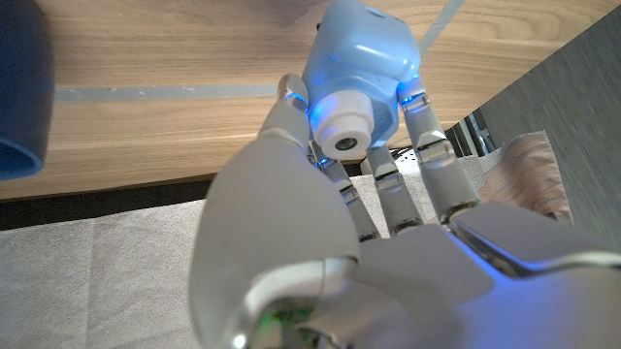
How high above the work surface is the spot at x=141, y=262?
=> 14.6 centimetres
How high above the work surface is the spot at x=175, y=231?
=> 10.5 centimetres
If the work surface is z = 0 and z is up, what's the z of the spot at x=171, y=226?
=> 9.6 centimetres
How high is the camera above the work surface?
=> 18.3 centimetres
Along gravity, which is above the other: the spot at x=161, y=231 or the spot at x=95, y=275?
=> The spot at x=95, y=275
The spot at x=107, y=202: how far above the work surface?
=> 2.4 centimetres
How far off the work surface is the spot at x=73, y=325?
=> 21.5 centimetres
